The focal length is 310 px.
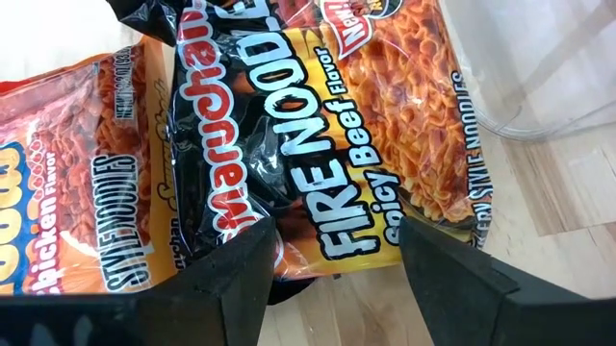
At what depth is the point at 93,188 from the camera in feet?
0.35

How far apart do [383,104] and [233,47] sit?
2.15 inches

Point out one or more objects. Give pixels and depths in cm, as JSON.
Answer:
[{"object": "dark Fire Noodle packet", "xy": [290, 144], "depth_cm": 10.4}, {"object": "red chicken-flavour packet", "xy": [67, 163], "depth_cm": 11.2}]

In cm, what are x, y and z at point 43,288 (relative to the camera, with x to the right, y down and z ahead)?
(-8.7, 3.7, 10.1)

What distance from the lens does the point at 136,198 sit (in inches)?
4.34

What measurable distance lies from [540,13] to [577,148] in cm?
7.0

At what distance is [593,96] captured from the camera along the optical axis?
0.14m

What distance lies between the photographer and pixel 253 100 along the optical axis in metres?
0.11

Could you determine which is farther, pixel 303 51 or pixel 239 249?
pixel 303 51

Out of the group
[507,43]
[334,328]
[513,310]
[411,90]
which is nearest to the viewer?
[513,310]

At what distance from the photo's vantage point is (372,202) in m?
0.10

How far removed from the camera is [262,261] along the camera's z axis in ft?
0.28

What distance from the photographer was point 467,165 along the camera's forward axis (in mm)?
101

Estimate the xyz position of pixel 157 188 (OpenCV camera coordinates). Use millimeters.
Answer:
(-58, 5, 117)

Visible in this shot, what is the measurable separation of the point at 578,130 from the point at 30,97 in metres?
0.23

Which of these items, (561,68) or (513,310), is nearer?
(513,310)

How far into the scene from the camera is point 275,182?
104 millimetres

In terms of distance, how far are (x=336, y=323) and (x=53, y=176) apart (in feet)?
0.39
